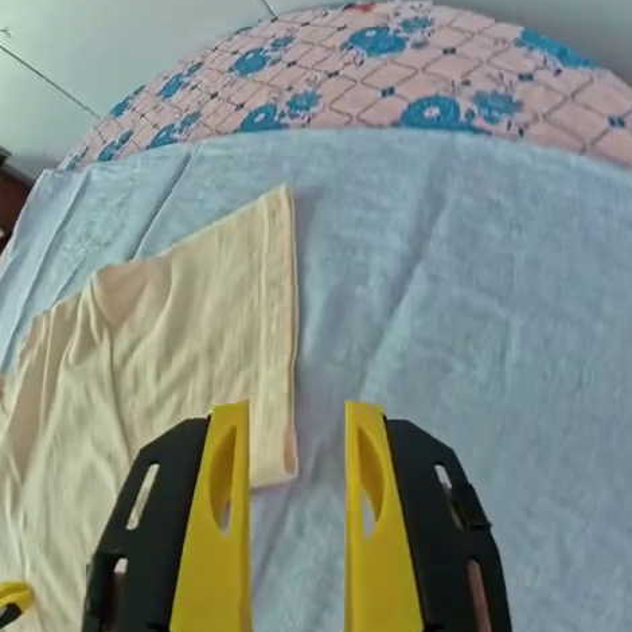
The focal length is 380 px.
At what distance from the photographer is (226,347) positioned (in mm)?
301

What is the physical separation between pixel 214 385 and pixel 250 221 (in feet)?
0.50

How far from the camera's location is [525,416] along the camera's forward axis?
0.623ft

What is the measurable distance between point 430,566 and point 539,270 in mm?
213

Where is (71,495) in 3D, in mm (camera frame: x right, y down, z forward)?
(-278, 183, 334)

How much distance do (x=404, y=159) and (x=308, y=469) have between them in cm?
25.0

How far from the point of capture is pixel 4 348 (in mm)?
564

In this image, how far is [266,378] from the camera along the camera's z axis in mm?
270

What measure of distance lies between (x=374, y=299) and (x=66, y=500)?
39.5cm

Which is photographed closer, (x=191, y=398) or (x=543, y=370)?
(x=543, y=370)

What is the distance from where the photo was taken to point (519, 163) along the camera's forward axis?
0.26 m

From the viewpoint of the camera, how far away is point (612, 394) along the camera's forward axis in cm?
17.2

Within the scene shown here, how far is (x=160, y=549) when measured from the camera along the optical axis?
0.201 feet

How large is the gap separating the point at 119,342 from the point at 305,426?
0.797 feet

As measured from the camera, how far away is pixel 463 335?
225mm

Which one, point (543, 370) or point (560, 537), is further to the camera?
point (543, 370)

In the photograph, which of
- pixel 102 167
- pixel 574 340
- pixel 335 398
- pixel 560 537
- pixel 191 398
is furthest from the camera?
pixel 102 167

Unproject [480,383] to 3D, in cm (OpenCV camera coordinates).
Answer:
(9.7, 3.6, 20.8)

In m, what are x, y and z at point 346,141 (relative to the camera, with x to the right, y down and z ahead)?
(0.027, -0.160, 0.337)

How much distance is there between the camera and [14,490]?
39.7cm

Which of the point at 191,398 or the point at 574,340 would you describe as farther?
the point at 191,398

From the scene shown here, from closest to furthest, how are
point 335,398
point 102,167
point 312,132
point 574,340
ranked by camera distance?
point 574,340 → point 335,398 → point 312,132 → point 102,167

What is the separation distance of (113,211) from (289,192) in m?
0.31
